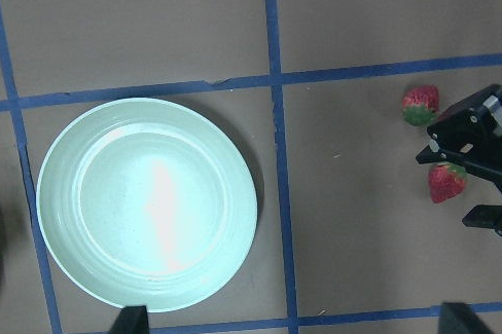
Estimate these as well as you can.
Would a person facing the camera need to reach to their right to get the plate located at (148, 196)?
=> Yes
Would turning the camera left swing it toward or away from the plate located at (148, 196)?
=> Toward
